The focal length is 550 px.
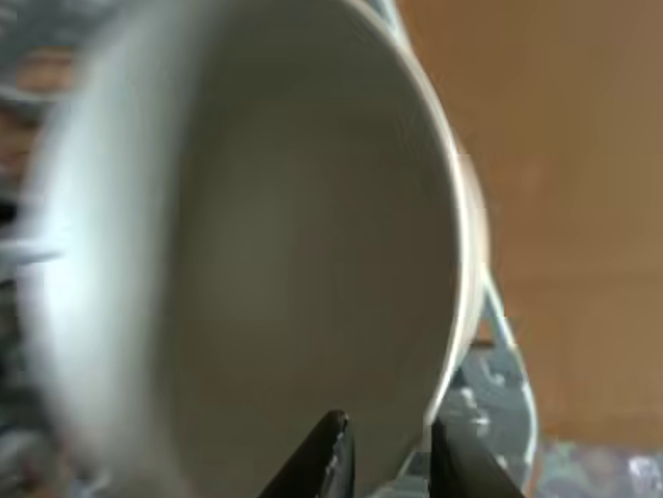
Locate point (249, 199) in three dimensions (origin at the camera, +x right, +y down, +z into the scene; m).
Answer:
(-0.024, -0.015, 0.171)

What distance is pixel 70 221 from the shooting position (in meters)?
0.16

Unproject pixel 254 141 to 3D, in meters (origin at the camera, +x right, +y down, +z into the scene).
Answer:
(-0.022, -0.032, 0.166)

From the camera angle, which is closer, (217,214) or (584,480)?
(217,214)

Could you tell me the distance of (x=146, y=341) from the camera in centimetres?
17.5

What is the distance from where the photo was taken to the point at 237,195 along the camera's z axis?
0.17m

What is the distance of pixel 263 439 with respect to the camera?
162mm

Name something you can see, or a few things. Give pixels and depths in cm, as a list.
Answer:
- white bowl (246, 226): 17.3 cm

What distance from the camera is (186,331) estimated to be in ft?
0.58

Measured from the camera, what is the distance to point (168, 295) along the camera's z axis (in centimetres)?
17.9

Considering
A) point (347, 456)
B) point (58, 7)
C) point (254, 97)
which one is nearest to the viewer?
point (347, 456)

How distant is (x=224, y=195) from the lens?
17.3cm

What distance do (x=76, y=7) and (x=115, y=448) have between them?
0.18 metres

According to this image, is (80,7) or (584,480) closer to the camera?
(80,7)

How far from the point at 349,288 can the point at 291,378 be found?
0.105 ft

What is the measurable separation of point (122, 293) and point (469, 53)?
16.93 inches

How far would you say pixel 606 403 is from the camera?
22.33 inches

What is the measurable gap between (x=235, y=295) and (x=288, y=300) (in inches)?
0.71
